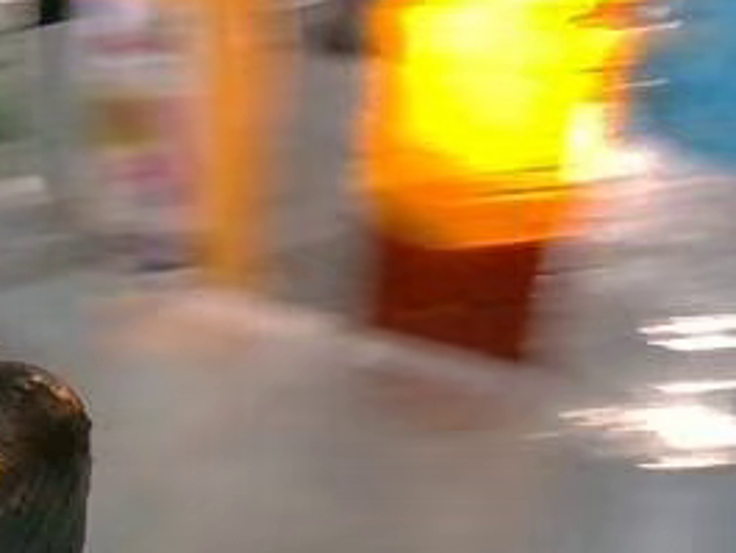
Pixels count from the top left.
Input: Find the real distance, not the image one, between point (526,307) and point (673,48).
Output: 0.081 m.
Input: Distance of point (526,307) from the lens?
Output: 0.329 m.
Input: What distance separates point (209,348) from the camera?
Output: 0.365 m.
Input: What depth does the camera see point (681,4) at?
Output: 0.299 m.
